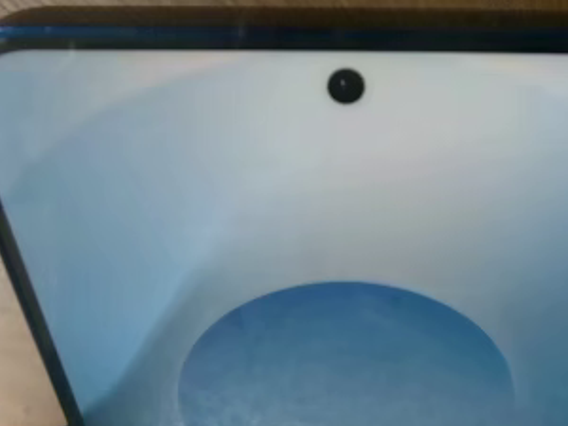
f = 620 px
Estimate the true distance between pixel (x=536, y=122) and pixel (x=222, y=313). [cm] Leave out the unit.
3.9
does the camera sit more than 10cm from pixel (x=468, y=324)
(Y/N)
N
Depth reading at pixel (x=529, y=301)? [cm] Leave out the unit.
6.5
